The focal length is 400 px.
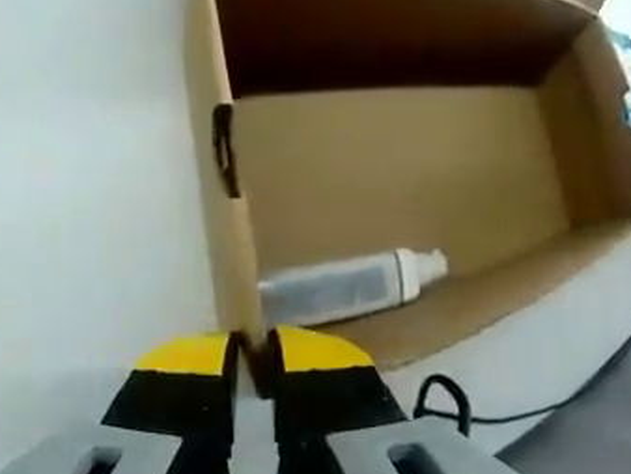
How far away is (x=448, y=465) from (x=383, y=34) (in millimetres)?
196

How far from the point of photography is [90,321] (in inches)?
6.60

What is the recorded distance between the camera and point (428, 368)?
0.760ft

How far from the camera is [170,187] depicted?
185 mm

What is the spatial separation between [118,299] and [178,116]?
0.324 feet

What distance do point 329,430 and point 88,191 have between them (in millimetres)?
162

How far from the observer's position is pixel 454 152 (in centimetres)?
24.4

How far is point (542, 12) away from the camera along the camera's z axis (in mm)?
194

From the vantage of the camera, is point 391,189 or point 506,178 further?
point 506,178

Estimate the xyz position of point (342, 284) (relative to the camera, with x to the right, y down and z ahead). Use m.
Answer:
(0.013, 0.022, 0.180)

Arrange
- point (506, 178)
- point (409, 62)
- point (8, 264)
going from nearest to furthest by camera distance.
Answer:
1. point (8, 264)
2. point (409, 62)
3. point (506, 178)

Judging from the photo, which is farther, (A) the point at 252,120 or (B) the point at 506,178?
(B) the point at 506,178

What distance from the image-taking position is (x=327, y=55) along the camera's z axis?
0.20 metres

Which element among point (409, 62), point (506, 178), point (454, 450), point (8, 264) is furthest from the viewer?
point (506, 178)

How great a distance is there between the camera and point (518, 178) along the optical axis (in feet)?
0.87

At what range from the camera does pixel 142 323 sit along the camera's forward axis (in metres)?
0.18

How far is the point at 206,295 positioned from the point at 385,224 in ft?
0.34

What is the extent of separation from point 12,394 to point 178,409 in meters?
0.15

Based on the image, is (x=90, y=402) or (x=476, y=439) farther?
(x=476, y=439)

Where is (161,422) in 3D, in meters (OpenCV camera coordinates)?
(-0.028, 0.039, 0.069)

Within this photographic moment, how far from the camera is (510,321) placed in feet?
0.85

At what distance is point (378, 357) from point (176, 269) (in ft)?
0.35

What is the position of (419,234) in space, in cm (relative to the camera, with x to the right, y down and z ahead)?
(6.1, 0.0, 22.9)
